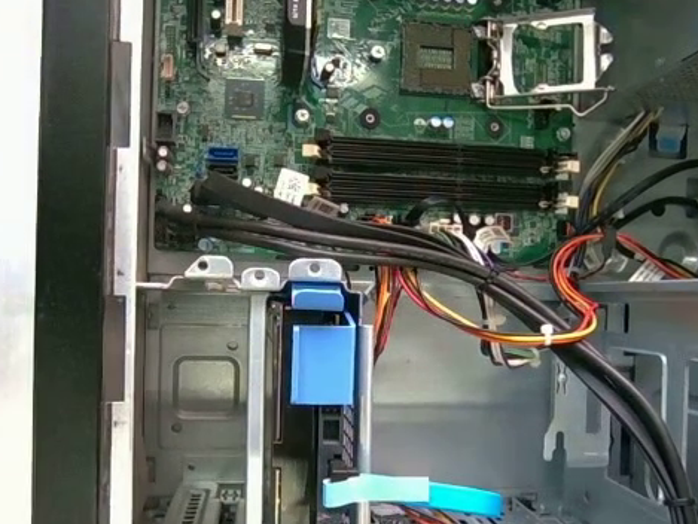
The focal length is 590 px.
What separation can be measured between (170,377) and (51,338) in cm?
17.6

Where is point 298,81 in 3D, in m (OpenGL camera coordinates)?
(-0.026, 0.091, -0.304)

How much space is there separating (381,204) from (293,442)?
0.587 ft

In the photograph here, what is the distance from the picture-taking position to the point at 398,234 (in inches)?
10.99

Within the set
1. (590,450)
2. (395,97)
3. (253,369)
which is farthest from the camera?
(395,97)

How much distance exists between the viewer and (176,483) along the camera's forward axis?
329mm

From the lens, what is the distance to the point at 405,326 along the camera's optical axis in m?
0.36

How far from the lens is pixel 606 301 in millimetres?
325

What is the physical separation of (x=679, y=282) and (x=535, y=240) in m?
0.10

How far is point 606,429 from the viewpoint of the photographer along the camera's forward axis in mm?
313

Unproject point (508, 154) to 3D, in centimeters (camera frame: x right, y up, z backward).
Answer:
(9.4, 6.3, -35.4)

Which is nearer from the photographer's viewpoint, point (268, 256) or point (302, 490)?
point (302, 490)

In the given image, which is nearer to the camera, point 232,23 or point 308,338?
point 308,338

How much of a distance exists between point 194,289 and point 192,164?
0.13 m

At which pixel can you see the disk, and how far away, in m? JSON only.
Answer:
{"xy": [322, 369], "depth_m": 0.194}

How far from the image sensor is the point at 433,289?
1.188 feet

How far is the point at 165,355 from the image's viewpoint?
1.098ft

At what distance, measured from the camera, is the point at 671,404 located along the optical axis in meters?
0.27
